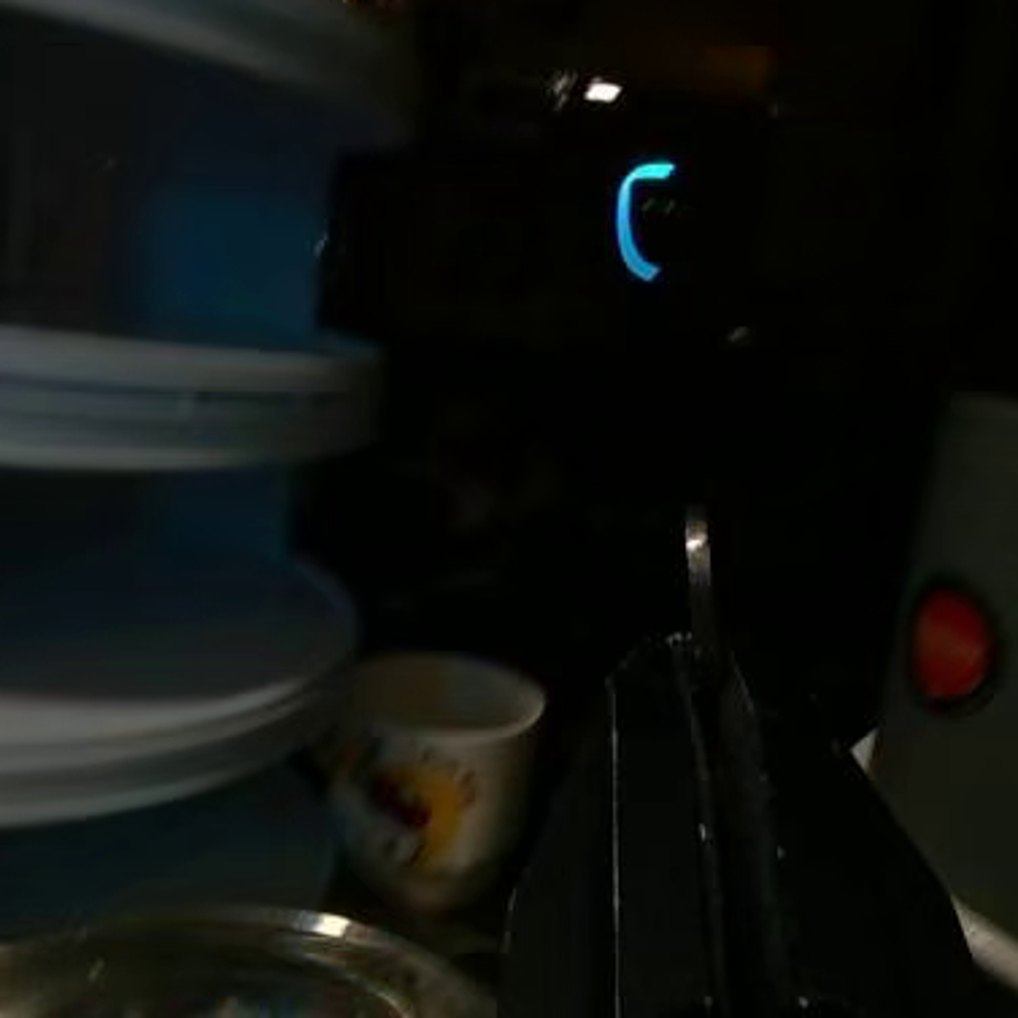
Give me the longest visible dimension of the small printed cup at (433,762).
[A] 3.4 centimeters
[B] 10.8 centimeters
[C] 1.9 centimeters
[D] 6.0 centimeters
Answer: B
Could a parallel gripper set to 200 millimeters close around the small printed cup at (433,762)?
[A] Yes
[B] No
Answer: A
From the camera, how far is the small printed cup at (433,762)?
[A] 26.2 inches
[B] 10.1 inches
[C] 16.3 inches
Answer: C
